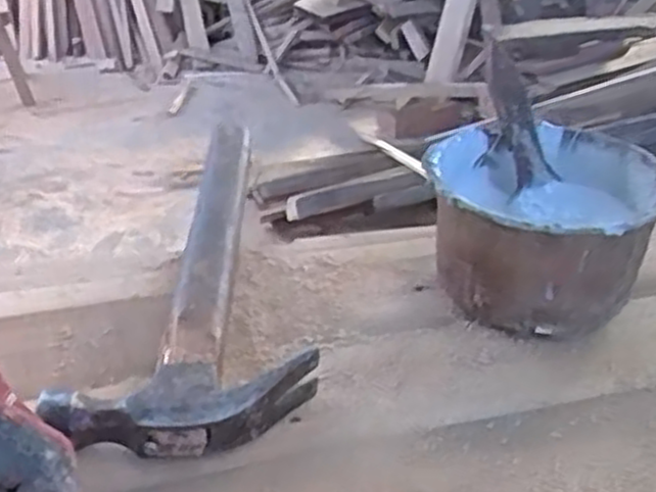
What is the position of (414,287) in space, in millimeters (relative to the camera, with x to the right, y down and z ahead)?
(54, 26, 516)

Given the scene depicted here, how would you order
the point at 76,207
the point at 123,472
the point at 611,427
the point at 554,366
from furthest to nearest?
the point at 76,207, the point at 554,366, the point at 611,427, the point at 123,472

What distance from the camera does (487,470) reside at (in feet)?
1.250

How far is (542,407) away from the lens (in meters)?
0.421

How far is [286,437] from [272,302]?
0.111 metres

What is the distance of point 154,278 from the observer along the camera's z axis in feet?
1.681

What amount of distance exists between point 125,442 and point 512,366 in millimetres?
212

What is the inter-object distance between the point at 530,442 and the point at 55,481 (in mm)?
223

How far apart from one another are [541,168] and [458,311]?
0.103 meters

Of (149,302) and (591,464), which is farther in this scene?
(149,302)

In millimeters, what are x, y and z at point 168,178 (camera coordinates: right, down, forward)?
(-539, -229, 2763)

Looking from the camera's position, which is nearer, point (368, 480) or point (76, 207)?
point (368, 480)

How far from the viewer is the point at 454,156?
0.521 metres

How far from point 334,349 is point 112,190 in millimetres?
2309

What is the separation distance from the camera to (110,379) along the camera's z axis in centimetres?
42.6

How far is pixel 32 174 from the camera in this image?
2.767m

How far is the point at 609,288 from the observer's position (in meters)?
0.456

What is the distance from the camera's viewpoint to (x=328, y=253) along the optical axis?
538 mm

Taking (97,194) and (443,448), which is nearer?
(443,448)

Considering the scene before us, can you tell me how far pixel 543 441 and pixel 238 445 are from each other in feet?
0.486

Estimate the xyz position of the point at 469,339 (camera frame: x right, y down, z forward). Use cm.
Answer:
(8.1, 5.4, 46.9)

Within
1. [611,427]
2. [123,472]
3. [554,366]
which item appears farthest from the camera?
[554,366]

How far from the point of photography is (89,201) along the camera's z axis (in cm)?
263.8
